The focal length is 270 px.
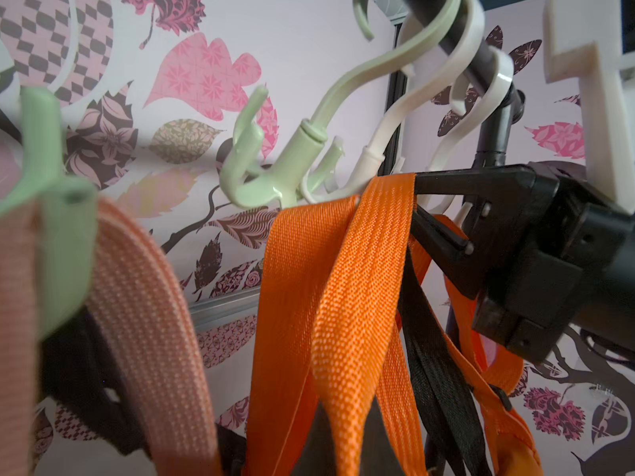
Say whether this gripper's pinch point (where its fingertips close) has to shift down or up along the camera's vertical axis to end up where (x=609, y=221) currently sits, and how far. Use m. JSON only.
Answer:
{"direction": "up", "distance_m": 0.052}

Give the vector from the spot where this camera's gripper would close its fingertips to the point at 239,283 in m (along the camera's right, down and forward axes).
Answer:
(-0.127, 0.017, 0.331)

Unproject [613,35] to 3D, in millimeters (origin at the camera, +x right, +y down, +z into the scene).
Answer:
(108, -69, 84)

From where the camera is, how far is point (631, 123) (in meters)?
0.089

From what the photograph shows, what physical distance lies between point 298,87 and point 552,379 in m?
0.653

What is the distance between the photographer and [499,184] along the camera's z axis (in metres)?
0.117

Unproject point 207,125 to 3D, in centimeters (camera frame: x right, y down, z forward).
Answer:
(-12.9, -12.7, 32.6)

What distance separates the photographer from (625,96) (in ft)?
0.287

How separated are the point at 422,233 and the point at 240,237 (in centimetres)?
31.1

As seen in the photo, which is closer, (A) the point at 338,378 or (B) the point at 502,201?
(A) the point at 338,378

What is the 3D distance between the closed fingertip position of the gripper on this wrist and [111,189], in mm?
299

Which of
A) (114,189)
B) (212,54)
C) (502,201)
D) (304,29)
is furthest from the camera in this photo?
(304,29)

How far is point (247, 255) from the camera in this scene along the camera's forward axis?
423 mm

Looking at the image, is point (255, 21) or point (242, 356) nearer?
point (255, 21)

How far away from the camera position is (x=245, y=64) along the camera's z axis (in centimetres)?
33.7

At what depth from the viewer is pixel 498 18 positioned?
1.620 feet

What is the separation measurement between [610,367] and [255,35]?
0.719m

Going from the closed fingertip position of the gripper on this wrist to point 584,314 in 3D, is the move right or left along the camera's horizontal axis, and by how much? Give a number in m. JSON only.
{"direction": "right", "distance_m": 0.102}

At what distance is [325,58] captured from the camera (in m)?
0.424

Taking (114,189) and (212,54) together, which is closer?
(114,189)

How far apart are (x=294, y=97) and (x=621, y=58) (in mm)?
377

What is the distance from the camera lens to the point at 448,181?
13.6 cm

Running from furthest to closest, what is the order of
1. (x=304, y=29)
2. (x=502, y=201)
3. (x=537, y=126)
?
(x=537, y=126), (x=304, y=29), (x=502, y=201)

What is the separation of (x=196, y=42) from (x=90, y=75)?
0.343 ft

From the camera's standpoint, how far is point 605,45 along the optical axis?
0.086 meters

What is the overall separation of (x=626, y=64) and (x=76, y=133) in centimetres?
36.8

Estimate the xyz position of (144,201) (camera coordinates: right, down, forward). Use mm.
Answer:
(-186, -38, 307)
